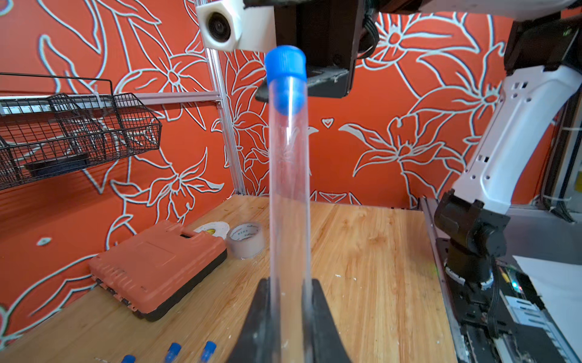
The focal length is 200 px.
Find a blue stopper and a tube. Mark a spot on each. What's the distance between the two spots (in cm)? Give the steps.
Blue stopper: pixel (285, 58), depth: about 7.9 cm
Tube: pixel (292, 314), depth: about 6.8 cm
Difference in the image plane: about 8.6 cm
Depth difference = 7.9 - 6.8 = 1.1 cm
Straight-line distance = sqrt(difference in the image plane^2 + depth difference^2) = sqrt(8.6^2 + 1.1^2) = 8.7 cm
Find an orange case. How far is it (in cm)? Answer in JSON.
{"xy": [150, 270], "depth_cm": 42.3}
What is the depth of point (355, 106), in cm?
66.1
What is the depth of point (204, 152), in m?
0.806
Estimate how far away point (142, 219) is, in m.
0.604
